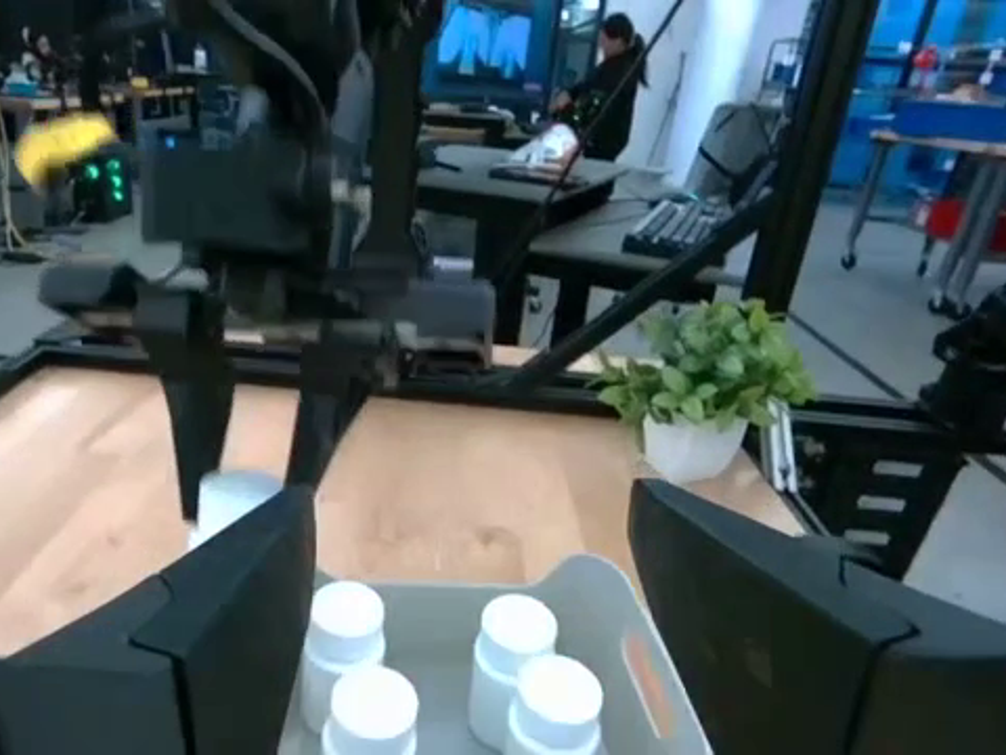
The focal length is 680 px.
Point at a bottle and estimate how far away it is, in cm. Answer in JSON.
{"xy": [518, 626], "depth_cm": 32.8}
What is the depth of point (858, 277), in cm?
419.1
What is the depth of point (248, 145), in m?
0.212
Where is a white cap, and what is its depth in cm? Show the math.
Position in the image: (374, 699)
Endpoints: (332, 710), (418, 710)
Apparent span = 418 - 332 = 86 px
True span ≈ 3.5 cm
Distance = focal length × true span / apparent span = 680 × 3.5 / 86 = 27.7 cm
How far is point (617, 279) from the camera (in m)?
1.062
